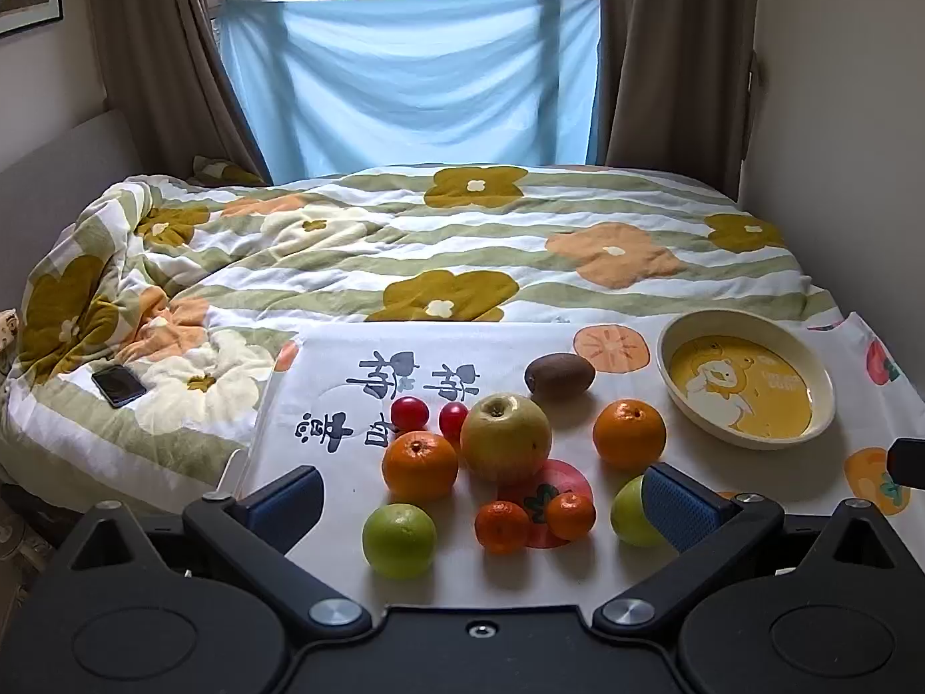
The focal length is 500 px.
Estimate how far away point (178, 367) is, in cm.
80.4
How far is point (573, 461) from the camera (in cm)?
41.2
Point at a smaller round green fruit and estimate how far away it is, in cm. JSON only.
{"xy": [399, 533], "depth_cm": 31.8}
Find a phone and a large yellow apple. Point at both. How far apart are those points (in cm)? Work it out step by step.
Phone: at (118, 383), depth ≈ 75.5 cm
Large yellow apple: at (507, 437), depth ≈ 36.7 cm
Difference across the image ≈ 70.6 cm
Depth difference = 75.5 − 36.7 = 38.8 cm
Straight-line distance = √(difference across the image² + depth difference²) = √(70.6² + 38.8²) = 80.6 cm
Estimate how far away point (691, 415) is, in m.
0.416
